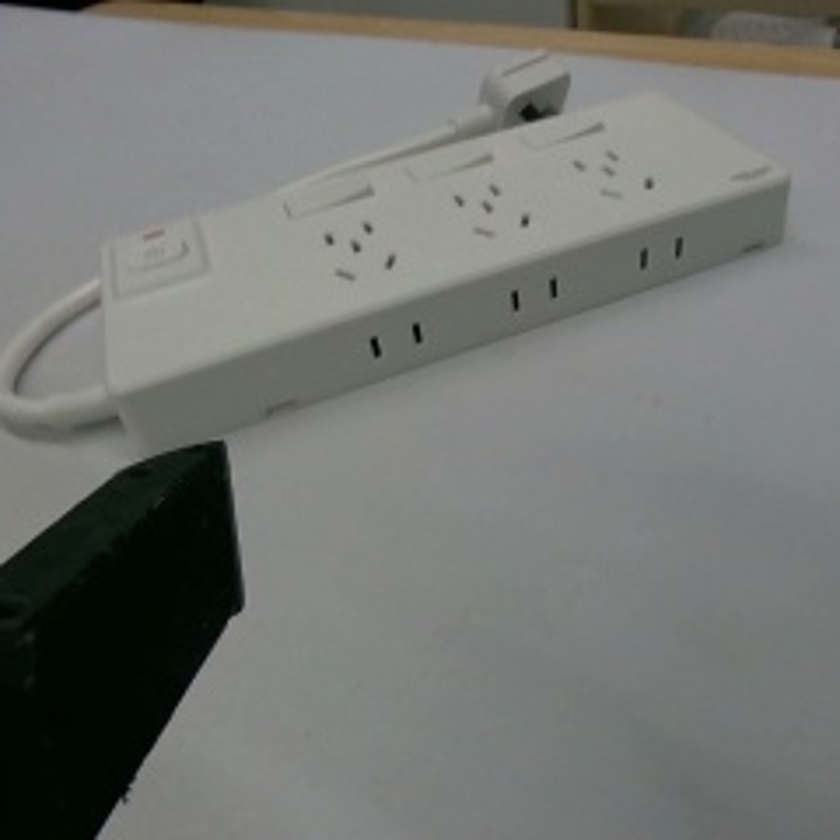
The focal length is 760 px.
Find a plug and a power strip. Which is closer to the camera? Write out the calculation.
Plug: at (523, 92), depth ≈ 29.7 cm
Power strip: at (281, 299), depth ≈ 21.7 cm
Depths: 21.7 < 29.7
Closer: power strip
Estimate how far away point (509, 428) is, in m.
0.20
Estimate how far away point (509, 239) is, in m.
0.23
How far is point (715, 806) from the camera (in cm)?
13.3
